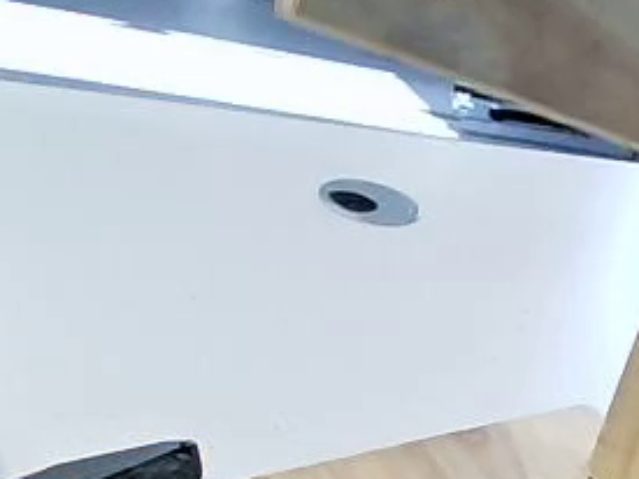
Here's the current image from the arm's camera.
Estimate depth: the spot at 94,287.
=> 12.0 in
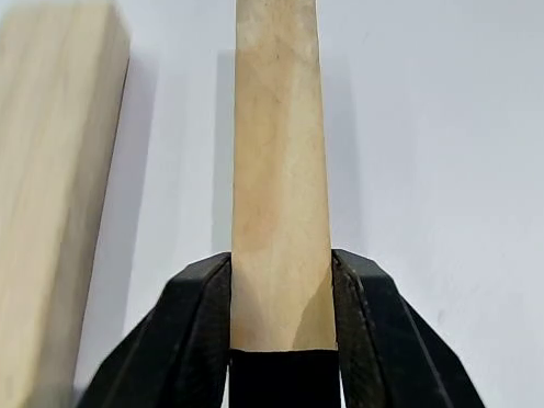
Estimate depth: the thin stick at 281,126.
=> 4.5 in
